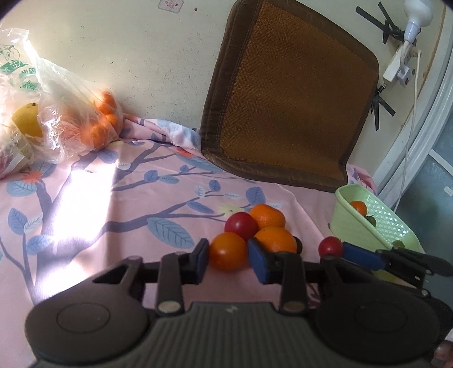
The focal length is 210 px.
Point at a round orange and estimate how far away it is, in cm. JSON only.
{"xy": [227, 248], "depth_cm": 14.8}
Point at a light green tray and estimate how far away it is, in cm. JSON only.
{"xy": [350, 226], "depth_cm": 24.3}
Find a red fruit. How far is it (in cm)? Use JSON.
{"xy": [331, 245], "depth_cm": 18.3}
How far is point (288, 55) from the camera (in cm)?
29.0
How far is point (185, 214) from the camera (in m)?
0.20
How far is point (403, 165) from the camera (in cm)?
54.3
